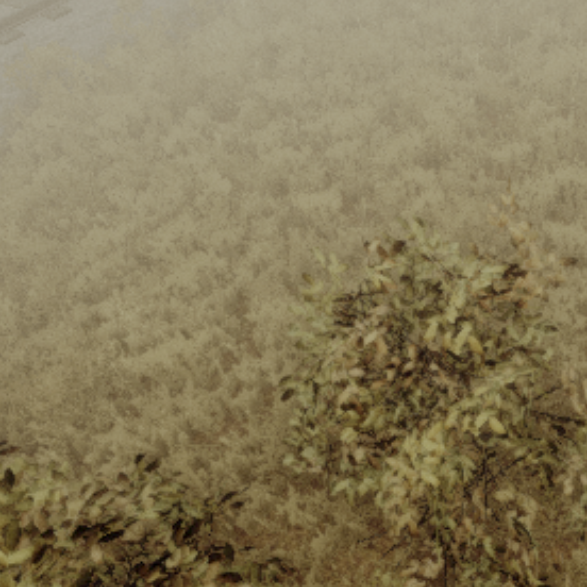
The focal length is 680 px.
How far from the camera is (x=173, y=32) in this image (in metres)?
13.8

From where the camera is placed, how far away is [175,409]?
6877 mm

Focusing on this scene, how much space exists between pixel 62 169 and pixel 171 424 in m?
5.33

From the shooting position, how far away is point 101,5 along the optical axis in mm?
14456

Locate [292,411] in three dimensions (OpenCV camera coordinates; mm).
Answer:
(19, 962, 5476)

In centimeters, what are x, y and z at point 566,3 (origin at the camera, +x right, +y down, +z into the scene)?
(430, -444, 1080)

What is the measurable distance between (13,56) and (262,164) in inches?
255

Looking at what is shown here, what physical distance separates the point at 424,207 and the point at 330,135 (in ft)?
7.87

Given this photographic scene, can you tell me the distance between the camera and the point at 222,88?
452 inches

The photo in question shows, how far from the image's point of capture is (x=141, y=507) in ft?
12.9

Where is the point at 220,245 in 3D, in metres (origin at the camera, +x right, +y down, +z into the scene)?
(-0.74, -0.47, 8.30)

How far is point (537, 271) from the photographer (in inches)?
166

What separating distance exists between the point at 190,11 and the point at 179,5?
0.83 ft

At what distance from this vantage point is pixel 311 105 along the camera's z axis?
10.9 m

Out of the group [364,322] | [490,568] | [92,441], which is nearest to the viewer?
[364,322]

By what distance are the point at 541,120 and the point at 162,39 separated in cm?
745

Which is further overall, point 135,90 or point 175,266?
point 135,90

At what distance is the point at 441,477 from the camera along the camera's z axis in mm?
3831

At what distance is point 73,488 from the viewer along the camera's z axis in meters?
4.00

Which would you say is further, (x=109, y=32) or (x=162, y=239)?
(x=109, y=32)

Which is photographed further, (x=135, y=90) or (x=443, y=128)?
(x=135, y=90)

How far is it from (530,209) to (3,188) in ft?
23.1

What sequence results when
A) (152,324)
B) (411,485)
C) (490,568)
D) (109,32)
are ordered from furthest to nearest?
(109,32) > (152,324) > (490,568) > (411,485)
